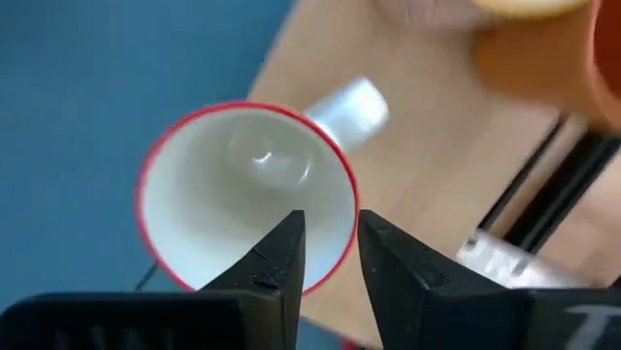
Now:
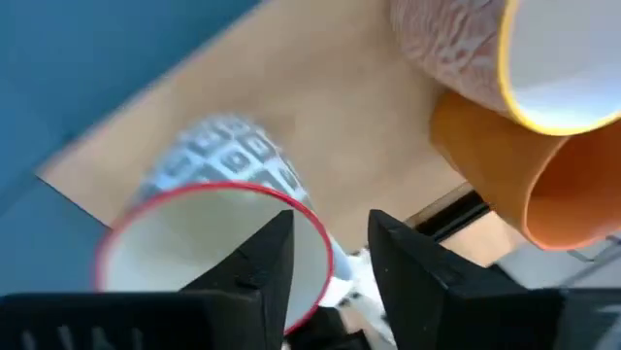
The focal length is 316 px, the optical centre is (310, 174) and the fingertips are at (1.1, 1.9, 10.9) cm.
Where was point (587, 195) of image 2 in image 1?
out of view
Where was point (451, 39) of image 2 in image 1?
out of view
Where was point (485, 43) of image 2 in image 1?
out of view
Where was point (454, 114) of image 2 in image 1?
[488, 49]
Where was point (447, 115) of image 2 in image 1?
[485, 53]
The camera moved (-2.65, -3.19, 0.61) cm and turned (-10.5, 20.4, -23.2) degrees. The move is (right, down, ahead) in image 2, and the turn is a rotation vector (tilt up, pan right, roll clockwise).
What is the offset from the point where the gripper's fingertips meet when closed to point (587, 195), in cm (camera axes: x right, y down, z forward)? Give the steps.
In image 1: out of view, so can't triangulate
Estimated depth ≈ 18.2 cm
Right of the camera ≈ 16.2 cm
Down from the camera ≈ 1.2 cm
From the fingertips = (right, down, depth) − fingertips = (16.2, 1.2, 18.2) − (1.1, 1.9, 10.9) = (15.1, -0.7, 7.3) cm
Between the fingers? no
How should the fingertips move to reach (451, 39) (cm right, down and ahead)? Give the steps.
In image 1: out of view, so can't triangulate
Estimated depth ≈ 12.6 cm
Right of the camera = (x − centre x) × depth ÷ focal length = (451 − 310) × 12.6 ÷ 316 = 5.6 cm
Down from the camera = (y − centre y) × depth ÷ focal length = (39 − 174) × 12.6 ÷ 316 = -5.4 cm
From the fingertips = (right, down, depth) − fingertips = (5.6, -5.4, 12.6) − (1.1, 1.9, 10.9) = (4.5, -7.3, 1.7) cm
Between the fingers? no
